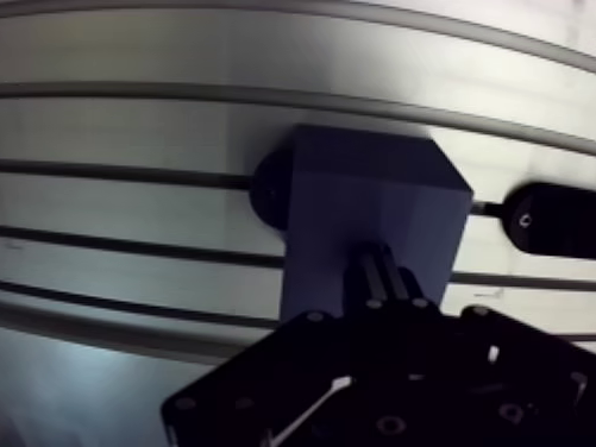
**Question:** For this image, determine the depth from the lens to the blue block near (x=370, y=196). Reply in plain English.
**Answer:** The distance from the camera to the blue block near (x=370, y=196) is 0.179 metres.

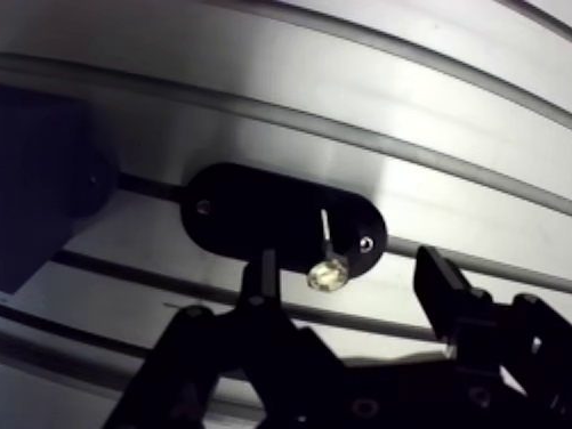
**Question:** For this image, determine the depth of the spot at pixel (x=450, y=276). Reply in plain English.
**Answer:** The distance from the camera to the spot at pixel (x=450, y=276) is 0.147 metres.

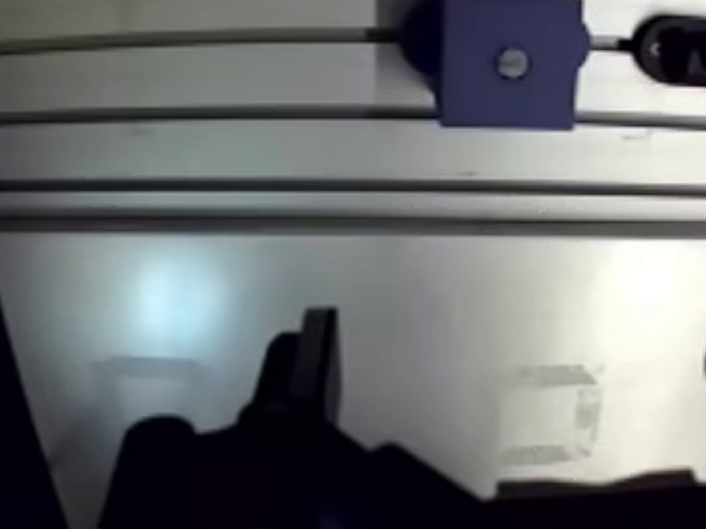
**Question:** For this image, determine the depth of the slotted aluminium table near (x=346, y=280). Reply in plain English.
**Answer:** The distance from the camera to the slotted aluminium table near (x=346, y=280) is 0.528 metres.

